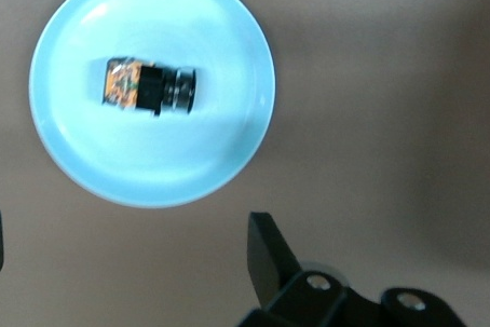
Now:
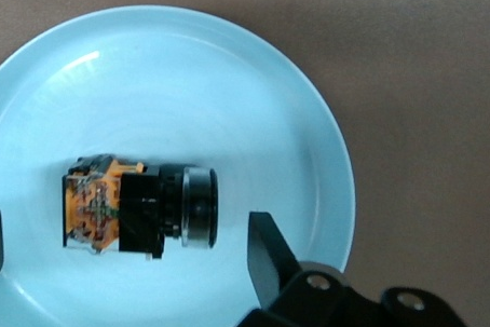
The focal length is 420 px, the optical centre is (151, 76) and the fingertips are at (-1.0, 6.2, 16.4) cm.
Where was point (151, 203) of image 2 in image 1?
[157, 83]
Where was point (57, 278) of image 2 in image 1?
[92, 127]
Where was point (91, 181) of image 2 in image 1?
[122, 68]
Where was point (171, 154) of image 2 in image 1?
[169, 60]
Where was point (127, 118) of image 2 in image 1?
[145, 35]
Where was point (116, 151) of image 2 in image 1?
[135, 55]
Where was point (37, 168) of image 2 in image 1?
[86, 60]
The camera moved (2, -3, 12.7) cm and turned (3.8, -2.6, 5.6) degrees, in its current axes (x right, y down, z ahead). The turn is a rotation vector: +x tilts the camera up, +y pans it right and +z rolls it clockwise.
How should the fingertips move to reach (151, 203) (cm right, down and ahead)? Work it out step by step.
Same point in image 1: (157, 83)
Lens distortion: small
Corrected for the turn = (157, 83) rotated by (-3.8, 2.6, -5.6) degrees = (178, 109)
Parallax in y = 109 - 203 = -94 px
Pixels from centre = 109 - 76 = 33 px
Depth = (focal length * move down - pixels from centre * move ahead) / parallax = (420 * (-3) - 33 * 12.7) / (-94) = (-1260 - 419.1) / (-94) = -1679.1 / (-94) = 17.9 cm
Right of the camera = (x - centre x) * depth / focal length = (151 - 151) * 17.9 / 420 = 0.0 cm
Down from the camera = (y - centre y) * depth / focal length = (203 - 76) * 17.9 / 420 = 5.4 cm
From the fingertips = (right, down, depth) - fingertips = (0.0, 5.4, 17.9) - (-1.0, 6.2, 16.4) = (1.0, -0.8, 1.5) cm
Between the fingers? no
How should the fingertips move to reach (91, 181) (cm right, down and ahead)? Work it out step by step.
Same point in image 1: (122, 68)
Lens distortion: small
Corrected for the turn = (122, 68) rotated by (-3.8, 2.6, -5.6) degrees = (142, 98)
Parallax in y = 98 - 181 = -83 px
Pixels from centre = 98 - 76 = 22 px
Depth = (focal length * move down - pixels from centre * move ahead) / parallax = (420 * (-3) - 22 * 12.7) / (-83) = (-1260 - 279.4) / (-83) = -1539.4 / (-83) = 18.5 cm
Right of the camera = (x - centre x) * depth / focal length = (91 - 151) * 18.5 / 420 = -2.6 cm
Down from the camera = (y - centre y) * depth / focal length = (181 - 76) * 18.5 / 420 = 4.6 cm
From the fingertips = (right, down, depth) - fingertips = (-2.6, 4.6, 18.5) - (-1.0, 6.2, 16.4) = (-1.6, -1.6, 2.1) cm
Between the fingers? no
